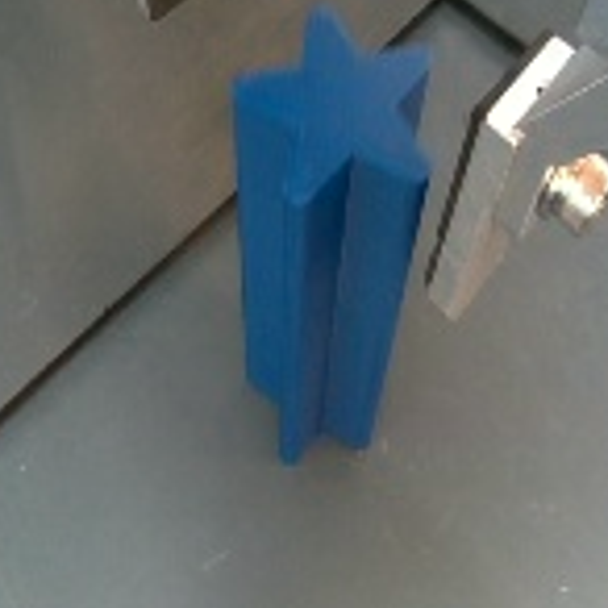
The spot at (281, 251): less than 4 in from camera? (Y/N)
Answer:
N
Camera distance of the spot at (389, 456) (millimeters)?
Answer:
The distance from the camera to the spot at (389, 456) is 211 mm.
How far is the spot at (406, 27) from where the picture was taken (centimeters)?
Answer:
Seen from the camera, the spot at (406, 27) lies at a depth of 29.4 cm.
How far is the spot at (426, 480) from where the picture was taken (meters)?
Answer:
In camera coordinates, the spot at (426, 480) has a depth of 0.209 m.
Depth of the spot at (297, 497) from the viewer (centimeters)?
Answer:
The depth of the spot at (297, 497) is 20.4 cm.
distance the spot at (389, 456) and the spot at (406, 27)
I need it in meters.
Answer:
Measured point to point, the spot at (389, 456) and the spot at (406, 27) are 0.155 m apart.
